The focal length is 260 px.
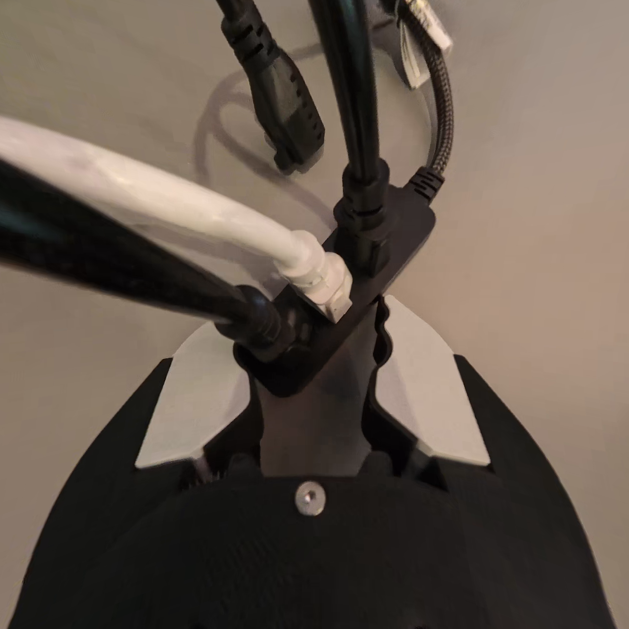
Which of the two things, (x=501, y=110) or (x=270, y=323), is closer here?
(x=270, y=323)

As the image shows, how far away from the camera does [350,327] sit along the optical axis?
125 millimetres

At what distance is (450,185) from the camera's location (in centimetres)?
15.8

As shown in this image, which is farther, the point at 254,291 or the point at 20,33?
the point at 20,33

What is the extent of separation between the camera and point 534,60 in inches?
6.48

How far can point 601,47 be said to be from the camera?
0.534 feet

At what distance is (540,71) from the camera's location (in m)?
0.163

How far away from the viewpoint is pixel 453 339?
14.7 centimetres

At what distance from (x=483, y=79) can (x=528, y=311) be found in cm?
14.7

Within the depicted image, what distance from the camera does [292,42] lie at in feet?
0.582

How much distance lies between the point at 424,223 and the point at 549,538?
12.3cm

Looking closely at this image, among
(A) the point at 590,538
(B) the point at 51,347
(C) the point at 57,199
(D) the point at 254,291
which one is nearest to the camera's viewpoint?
(C) the point at 57,199

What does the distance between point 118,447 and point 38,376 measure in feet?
0.500

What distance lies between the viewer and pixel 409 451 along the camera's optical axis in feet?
0.210

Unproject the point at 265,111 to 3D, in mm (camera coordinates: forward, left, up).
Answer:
(132, 25, 101)

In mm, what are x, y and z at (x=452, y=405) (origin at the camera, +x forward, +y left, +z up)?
(73, -38, -25)

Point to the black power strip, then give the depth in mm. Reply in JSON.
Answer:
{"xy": [360, 296], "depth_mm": 125}

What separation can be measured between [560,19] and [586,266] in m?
0.161
